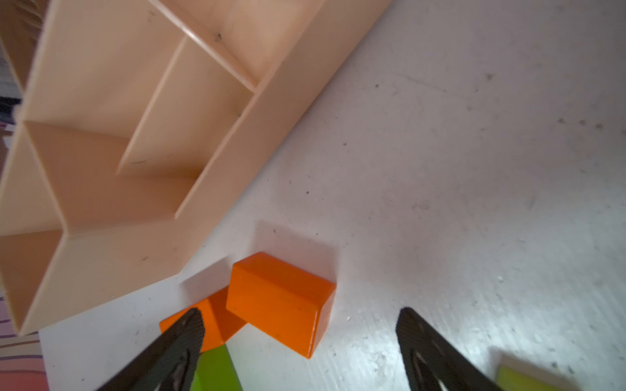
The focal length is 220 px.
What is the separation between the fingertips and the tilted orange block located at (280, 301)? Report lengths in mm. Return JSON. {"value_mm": 31}
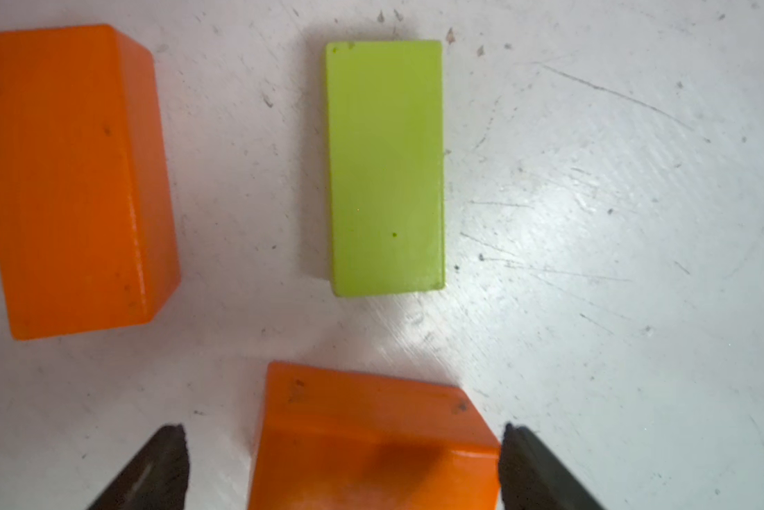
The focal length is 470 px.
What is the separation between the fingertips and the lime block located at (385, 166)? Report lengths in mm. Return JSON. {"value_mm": 61}
